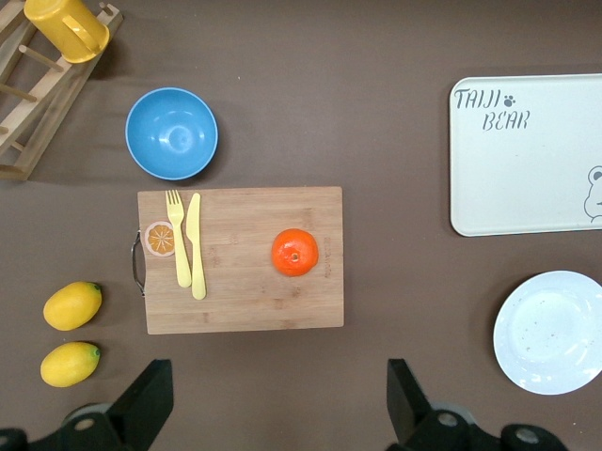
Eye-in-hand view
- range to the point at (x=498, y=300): 64.7 cm.
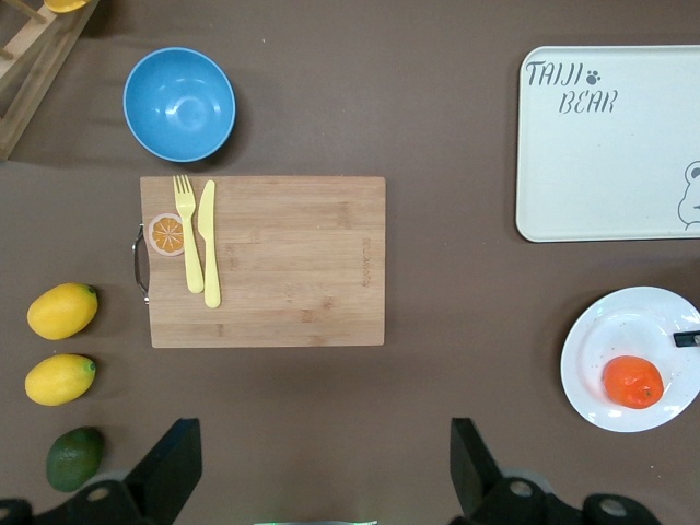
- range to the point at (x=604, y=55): 57.6 cm.
